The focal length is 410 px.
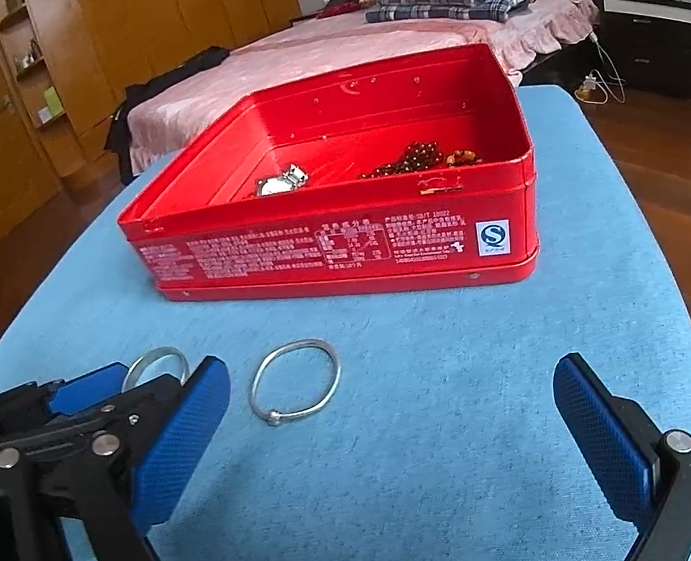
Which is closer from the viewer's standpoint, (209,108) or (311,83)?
(311,83)

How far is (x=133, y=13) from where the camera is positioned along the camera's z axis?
7.439ft

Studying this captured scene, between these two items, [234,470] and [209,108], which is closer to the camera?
[234,470]

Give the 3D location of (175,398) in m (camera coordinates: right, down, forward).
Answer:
(-0.042, 0.029, 0.090)

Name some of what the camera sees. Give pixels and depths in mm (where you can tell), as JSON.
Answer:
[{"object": "beaded bracelet", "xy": [422, 159]}, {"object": "blue table", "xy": [458, 453], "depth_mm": 138}, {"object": "red tin", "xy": [338, 249], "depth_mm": 194}, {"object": "thinner bangle", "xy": [294, 382]}, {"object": "pink bed", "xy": [392, 37], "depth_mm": 1000}]

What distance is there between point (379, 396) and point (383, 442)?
22mm

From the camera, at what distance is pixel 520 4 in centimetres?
101.5

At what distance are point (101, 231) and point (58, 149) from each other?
3.047m

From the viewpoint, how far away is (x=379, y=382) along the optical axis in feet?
0.566

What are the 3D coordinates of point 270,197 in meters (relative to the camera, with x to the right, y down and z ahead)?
(-0.035, -0.038, 0.181)

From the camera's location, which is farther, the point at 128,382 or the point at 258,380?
the point at 128,382

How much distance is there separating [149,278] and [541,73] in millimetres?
1466

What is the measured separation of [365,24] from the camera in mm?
1342

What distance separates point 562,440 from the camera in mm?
126

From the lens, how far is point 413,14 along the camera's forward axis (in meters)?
1.173

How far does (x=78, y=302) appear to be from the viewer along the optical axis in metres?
0.308

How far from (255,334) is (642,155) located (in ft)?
4.483

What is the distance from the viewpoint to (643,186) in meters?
0.920
